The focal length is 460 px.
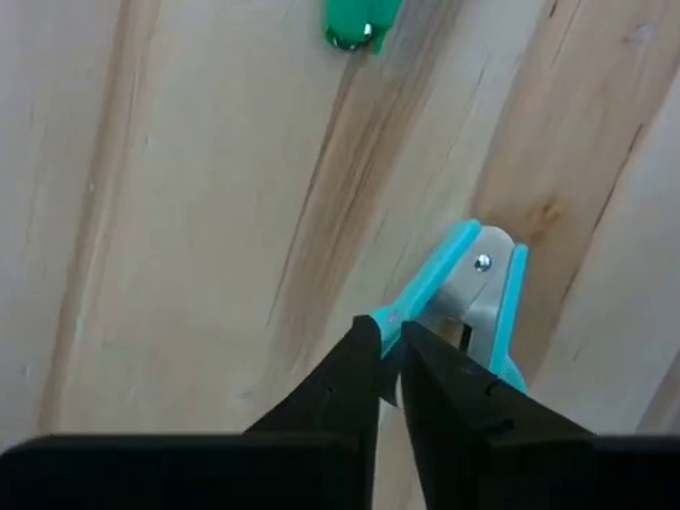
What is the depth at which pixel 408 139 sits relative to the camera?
12.5cm

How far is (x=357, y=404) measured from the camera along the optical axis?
6.6 centimetres

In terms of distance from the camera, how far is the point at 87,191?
0.124 m

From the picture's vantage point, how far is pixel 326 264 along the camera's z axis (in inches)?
5.25

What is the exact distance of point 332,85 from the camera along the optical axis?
120mm

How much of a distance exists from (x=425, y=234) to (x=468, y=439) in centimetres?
7.8

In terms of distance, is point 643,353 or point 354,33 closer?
point 354,33

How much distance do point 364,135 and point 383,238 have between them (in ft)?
0.096

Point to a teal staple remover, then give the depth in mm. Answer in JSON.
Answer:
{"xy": [479, 284], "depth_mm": 119}

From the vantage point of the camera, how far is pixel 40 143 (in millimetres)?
120

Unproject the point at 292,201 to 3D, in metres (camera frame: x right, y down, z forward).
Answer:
(-0.013, -0.015, 0.128)

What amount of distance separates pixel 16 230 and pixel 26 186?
0.042ft

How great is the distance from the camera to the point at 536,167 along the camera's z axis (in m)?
0.129

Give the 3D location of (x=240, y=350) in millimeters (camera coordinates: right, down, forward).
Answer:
(-30, 29, 139)

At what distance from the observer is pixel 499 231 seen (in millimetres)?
120

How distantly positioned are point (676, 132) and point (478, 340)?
84mm
